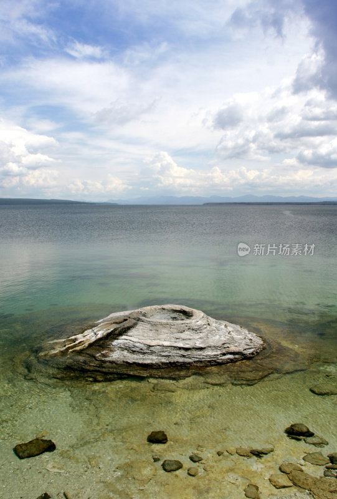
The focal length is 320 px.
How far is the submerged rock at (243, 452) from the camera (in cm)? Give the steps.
Endpoints: (236, 450), (251, 455)
Actual size ≈ 28.6 cm
Apparent size = sqrt((251 - 236)^2 + (455 - 450)^2) = 16 px
Distance = focal length * actual size / apparent size = 320 * 28.6 / 16 = 572.0 cm
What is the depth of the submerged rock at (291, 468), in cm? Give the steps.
Endpoints: (279, 470), (300, 466)
Actual size ≈ 35.0 cm
Apparent size = sqrt((300 - 279)^2 + (470 - 466)^2) = 21 px
Distance = focal length * actual size / apparent size = 320 * 35.0 / 21 = 533.3 cm
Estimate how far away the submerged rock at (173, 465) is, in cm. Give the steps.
Endpoints: (161, 466), (182, 466)
Actual size ≈ 35.1 cm
Apparent size = 182 - 161 = 21 px
Distance = focal length * actual size / apparent size = 320 * 35.1 / 21 = 534.9 cm
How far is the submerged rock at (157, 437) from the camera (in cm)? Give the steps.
Endpoints: (147, 437), (167, 437)
Actual size ≈ 38.6 cm
Apparent size = 167 - 147 = 20 px
Distance = focal length * actual size / apparent size = 320 * 38.6 / 20 = 617.6 cm
